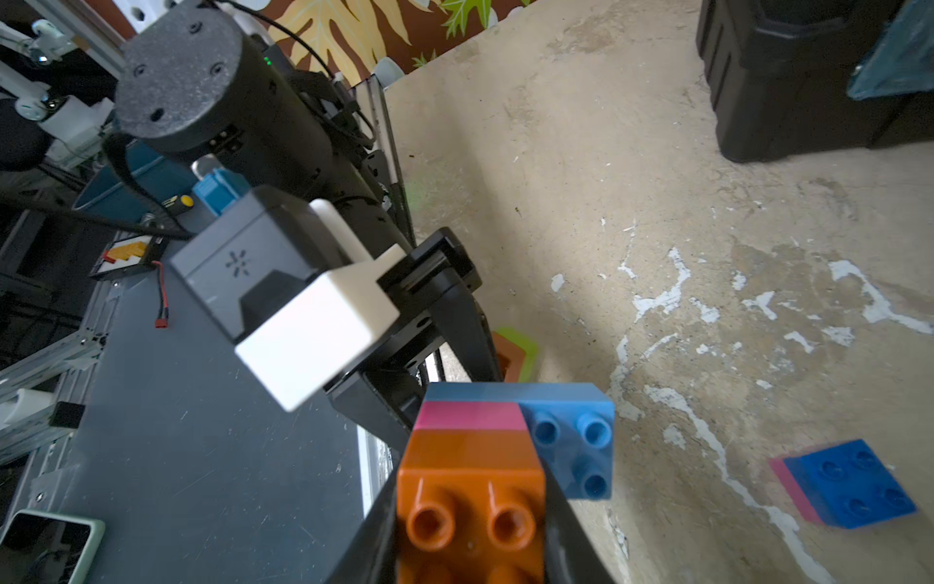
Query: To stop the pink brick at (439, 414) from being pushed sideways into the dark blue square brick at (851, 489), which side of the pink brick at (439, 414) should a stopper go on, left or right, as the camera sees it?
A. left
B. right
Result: B.
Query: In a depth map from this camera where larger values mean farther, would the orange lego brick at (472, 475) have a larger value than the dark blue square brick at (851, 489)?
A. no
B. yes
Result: A.
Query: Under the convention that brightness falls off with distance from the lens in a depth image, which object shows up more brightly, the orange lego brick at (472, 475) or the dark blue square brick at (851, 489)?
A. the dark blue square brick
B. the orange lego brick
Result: B.
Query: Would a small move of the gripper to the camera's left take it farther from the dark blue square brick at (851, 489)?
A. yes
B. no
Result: A.
